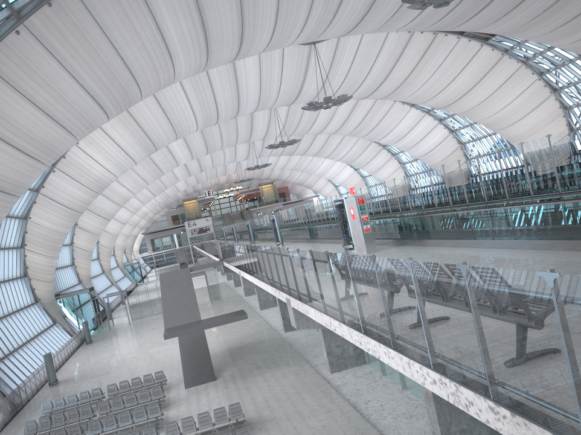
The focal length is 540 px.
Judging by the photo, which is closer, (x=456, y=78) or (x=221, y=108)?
(x=221, y=108)

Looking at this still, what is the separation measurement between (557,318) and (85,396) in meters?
24.8

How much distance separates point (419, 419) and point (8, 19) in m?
20.3

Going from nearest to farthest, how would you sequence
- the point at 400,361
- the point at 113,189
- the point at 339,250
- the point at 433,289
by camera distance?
the point at 433,289
the point at 400,361
the point at 339,250
the point at 113,189

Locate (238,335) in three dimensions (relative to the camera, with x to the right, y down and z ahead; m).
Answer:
(-3.22, 7.38, 33.39)

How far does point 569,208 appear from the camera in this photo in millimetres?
9483

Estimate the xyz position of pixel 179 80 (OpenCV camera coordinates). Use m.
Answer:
(-6.50, -8.00, 31.25)

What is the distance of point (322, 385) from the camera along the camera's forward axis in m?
20.5

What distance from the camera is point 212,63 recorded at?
30.6 m

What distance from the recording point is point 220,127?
2382 inches

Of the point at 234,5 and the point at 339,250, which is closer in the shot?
the point at 339,250

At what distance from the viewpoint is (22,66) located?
864 inches

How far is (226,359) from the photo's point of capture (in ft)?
91.6

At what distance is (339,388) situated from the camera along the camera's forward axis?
2015cm

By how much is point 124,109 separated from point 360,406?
20.7 metres

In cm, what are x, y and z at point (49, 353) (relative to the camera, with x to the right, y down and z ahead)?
(-1412, 797, 3141)

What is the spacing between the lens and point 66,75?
23531 mm

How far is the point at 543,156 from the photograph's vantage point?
1210cm

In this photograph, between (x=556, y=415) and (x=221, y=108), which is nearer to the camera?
(x=556, y=415)

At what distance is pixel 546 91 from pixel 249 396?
41.4 meters

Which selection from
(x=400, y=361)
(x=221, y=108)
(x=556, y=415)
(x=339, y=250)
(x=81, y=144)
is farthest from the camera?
(x=221, y=108)

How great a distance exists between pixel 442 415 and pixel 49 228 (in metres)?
37.5

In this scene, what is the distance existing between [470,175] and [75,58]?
57.2ft
